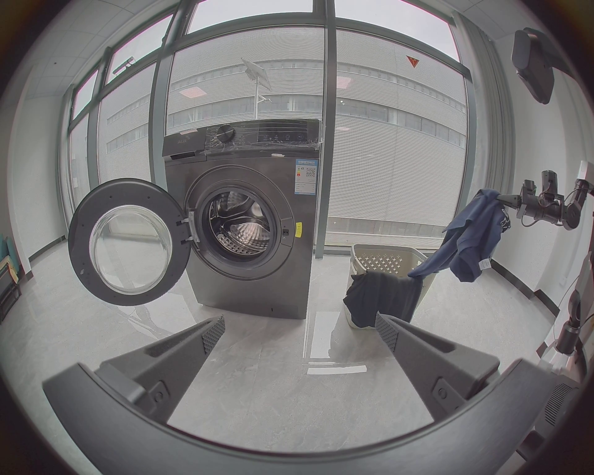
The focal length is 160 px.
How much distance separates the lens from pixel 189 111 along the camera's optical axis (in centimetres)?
98.7

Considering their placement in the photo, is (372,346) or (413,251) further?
(413,251)

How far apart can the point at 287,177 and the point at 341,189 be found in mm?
833

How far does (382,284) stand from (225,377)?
0.675 metres

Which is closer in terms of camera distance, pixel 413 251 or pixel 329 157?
pixel 413 251

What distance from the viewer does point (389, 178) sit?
1.152 meters

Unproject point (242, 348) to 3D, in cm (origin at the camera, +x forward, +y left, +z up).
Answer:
(57.1, 23.1, -47.3)

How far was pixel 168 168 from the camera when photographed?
482 millimetres

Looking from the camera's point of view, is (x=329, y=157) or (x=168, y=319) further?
(x=329, y=157)

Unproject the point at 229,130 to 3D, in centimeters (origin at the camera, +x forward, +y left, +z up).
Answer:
(41.9, 21.1, 32.6)

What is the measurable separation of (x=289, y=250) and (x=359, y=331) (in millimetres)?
522

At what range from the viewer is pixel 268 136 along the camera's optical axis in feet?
1.400

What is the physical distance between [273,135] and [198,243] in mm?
508

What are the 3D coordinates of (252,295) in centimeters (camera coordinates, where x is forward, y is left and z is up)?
(68.2, 20.1, -26.5)

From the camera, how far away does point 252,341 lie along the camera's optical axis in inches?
23.84

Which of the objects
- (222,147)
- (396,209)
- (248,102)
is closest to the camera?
(222,147)

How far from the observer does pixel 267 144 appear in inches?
17.04

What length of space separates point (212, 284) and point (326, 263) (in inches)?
33.14

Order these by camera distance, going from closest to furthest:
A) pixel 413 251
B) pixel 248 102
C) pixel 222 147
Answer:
pixel 222 147 → pixel 413 251 → pixel 248 102

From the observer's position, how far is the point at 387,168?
1122 millimetres

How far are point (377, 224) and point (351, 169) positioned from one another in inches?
21.25

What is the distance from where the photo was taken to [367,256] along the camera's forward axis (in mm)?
775

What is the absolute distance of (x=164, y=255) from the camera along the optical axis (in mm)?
474
